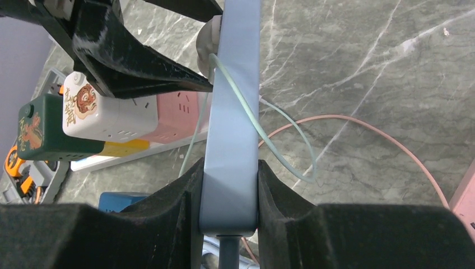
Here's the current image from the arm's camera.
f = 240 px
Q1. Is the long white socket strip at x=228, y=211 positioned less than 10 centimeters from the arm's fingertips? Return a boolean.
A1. True

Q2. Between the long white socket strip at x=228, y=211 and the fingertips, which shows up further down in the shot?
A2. The long white socket strip at x=228, y=211

